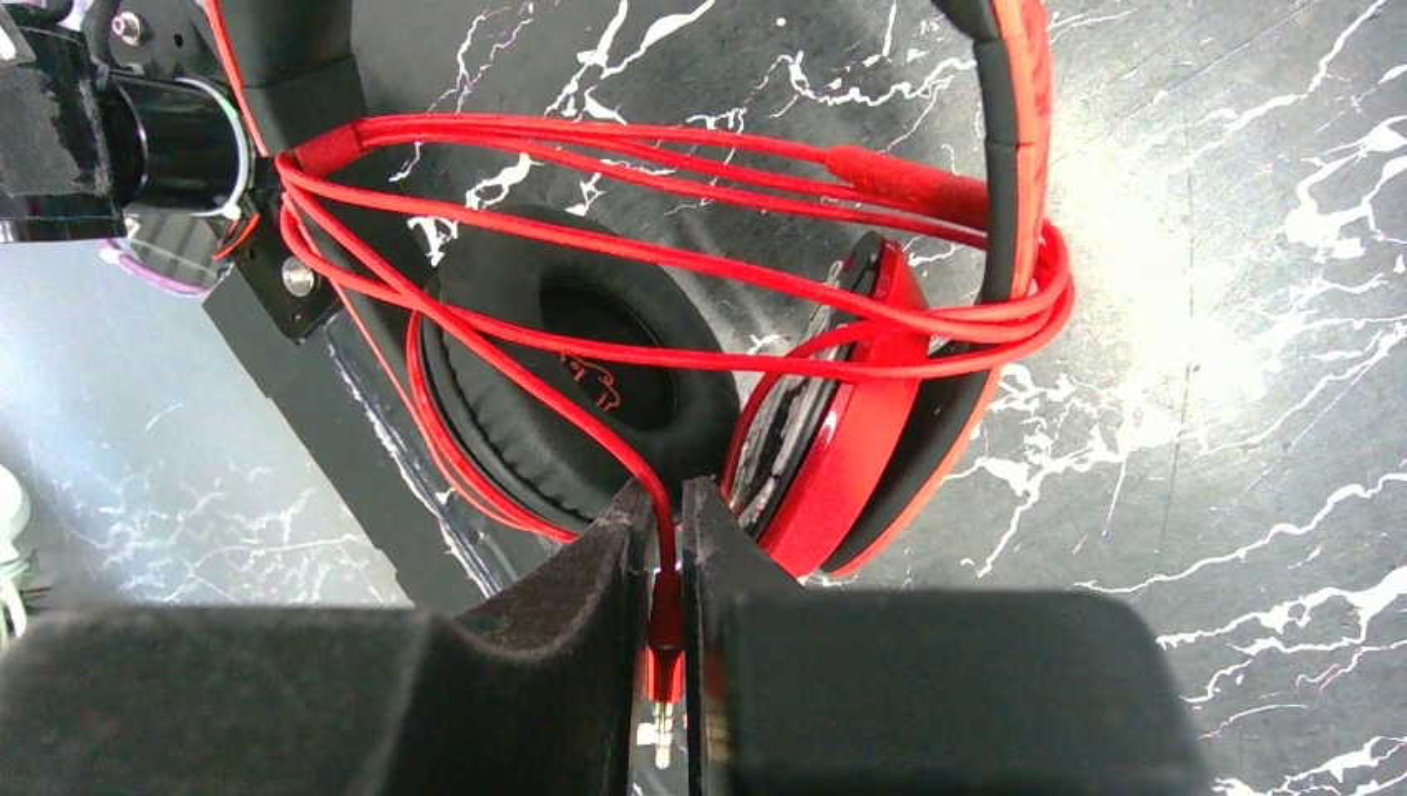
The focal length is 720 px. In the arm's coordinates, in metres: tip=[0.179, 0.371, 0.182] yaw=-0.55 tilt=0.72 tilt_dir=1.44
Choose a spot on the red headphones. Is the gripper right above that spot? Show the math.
Red headphones: at (808, 468)
Where the gripper would land: (733, 432)
Error right in the image: about 0.027 m
Error up in the image: about 0.004 m
Image right, in the arm's axes = (cos(yaw), sin(yaw)) = (cos(-0.55), sin(-0.55)) = (0.853, -0.523)
Image up, in the arm's axes = (-sin(yaw), cos(yaw)) = (0.523, 0.853)
Move = error right * image right + error up * image up = 0.027 * (0.853, -0.523) + 0.004 * (0.523, 0.853) = (0.025, -0.011) m
Goal = tip + move = (0.179, 0.371) + (0.025, -0.011) = (0.204, 0.360) m
Distance to move = sqrt(0.025^2 + (-0.011)^2) = 0.027 m
Lined up (within 0.02 m)? 0.027 >= 0.02, so no
